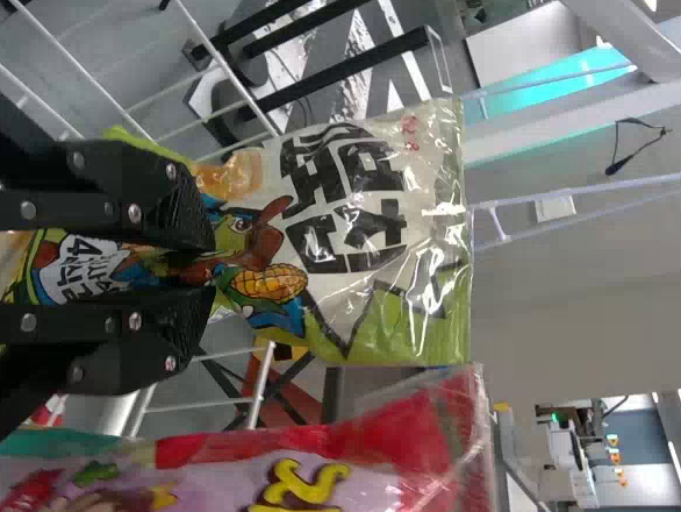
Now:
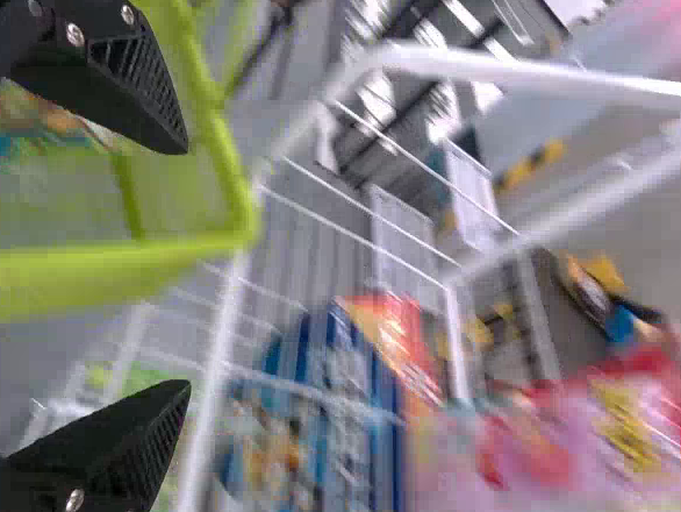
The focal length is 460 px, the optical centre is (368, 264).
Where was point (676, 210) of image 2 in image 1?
[525, 273]
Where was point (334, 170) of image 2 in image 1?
[205, 120]
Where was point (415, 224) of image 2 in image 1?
hidden
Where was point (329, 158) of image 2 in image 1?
[204, 105]
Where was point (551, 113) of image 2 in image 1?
hidden
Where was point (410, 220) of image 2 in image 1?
hidden
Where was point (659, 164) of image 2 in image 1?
[532, 122]
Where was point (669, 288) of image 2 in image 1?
[497, 348]
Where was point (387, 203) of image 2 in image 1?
hidden
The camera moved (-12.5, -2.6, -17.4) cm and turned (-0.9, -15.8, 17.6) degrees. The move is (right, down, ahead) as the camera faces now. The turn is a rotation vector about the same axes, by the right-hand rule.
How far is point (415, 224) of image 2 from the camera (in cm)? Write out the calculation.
In image 1: hidden, so can't triangulate
Depth ≈ 216.8 cm
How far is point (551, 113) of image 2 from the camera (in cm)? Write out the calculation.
In image 1: hidden, so can't triangulate
Depth ≈ 191.5 cm
